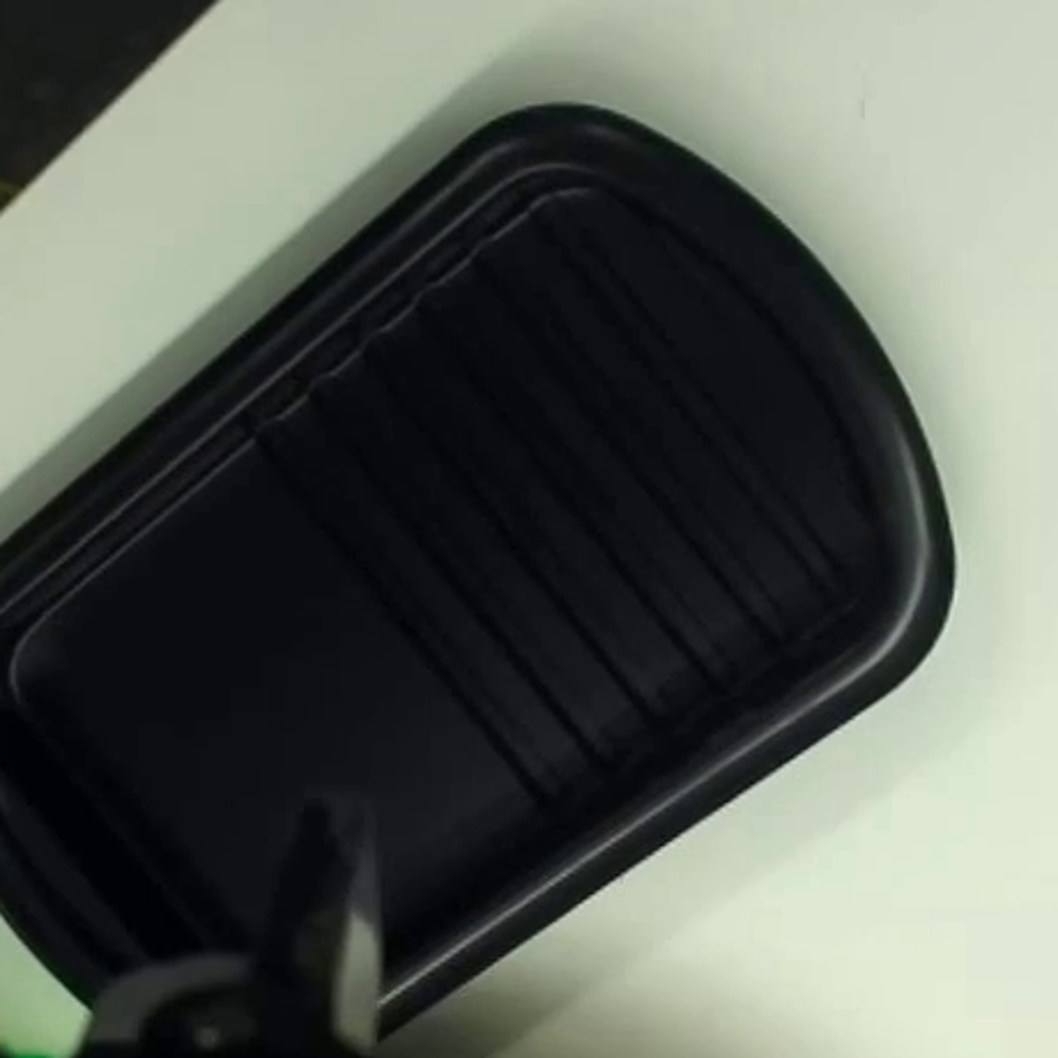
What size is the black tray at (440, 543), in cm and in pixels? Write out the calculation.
Real size ≈ 25.4 cm
Edges: (26, 944), (836, 286)
Size in the image = √((836 − 26)² + (944 − 286)²) = 1044 px
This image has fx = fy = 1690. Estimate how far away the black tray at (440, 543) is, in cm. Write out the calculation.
Depth = focal length × real size ÷ size in the image = 1690 × 25.4 ÷ 1044 = 41.1 cm
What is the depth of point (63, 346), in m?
0.424
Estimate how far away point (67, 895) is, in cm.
43.1
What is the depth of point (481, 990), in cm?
44.2
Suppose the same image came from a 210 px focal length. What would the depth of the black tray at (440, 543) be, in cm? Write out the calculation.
Depth = focal length × real size ÷ size in the image = 210 × 25.4 ÷ 1044 = 5.1 cm
